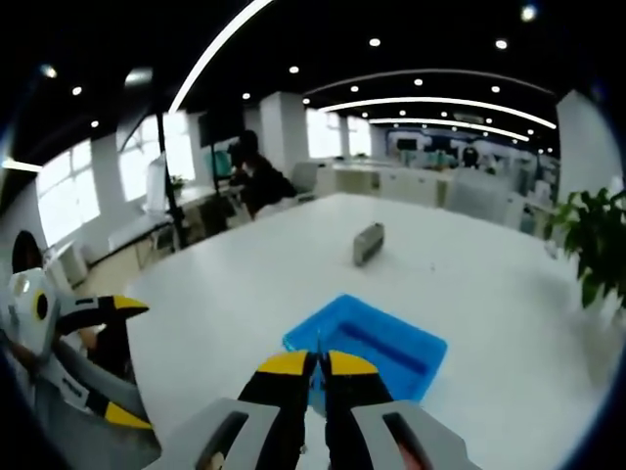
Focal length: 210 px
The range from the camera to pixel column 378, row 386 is 7 cm.
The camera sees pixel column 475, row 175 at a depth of 106 cm.
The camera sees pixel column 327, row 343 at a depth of 28 cm.
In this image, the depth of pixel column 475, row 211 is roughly 110 cm.
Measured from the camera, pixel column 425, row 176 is 207 cm away.
